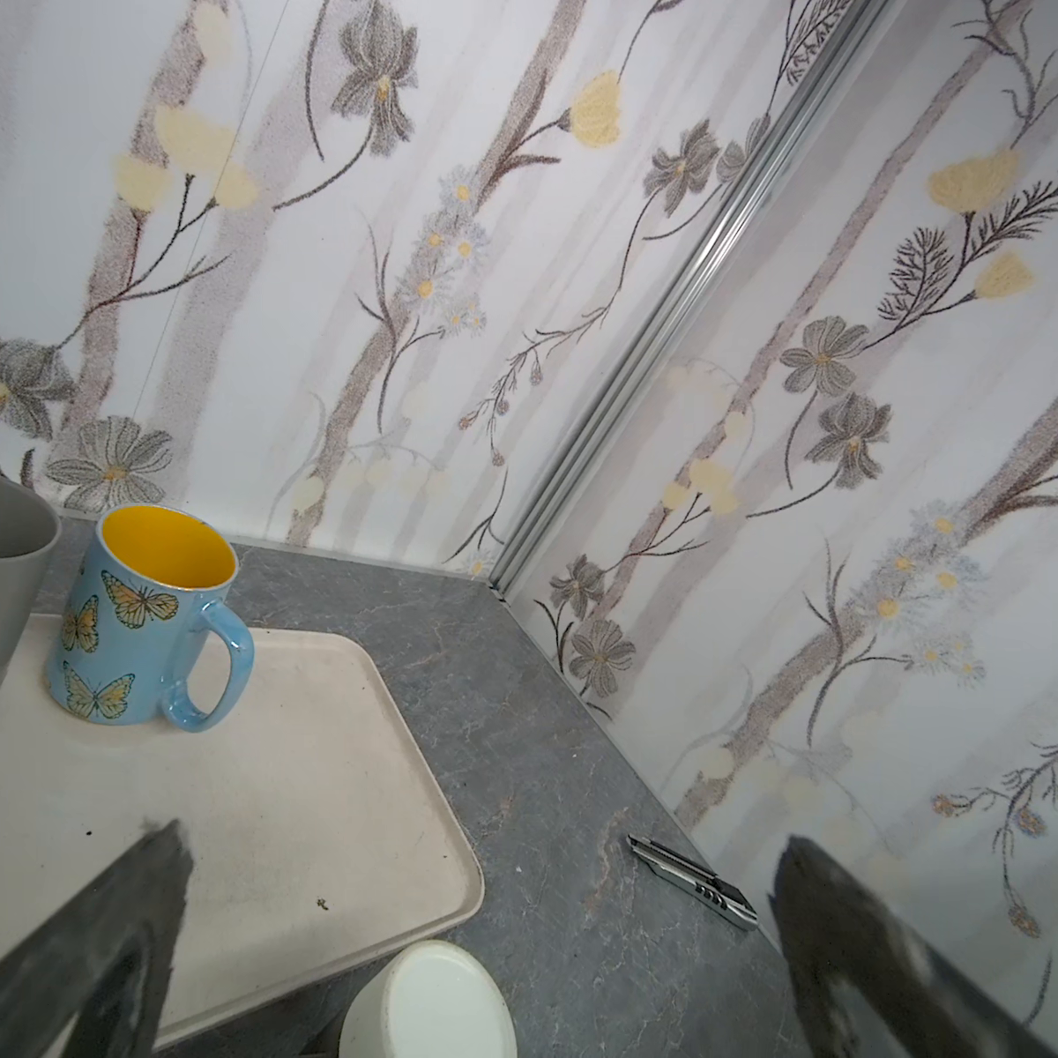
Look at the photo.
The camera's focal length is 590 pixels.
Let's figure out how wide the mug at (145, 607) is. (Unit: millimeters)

About 111 millimeters.

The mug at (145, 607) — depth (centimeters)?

About 34.7 centimeters.

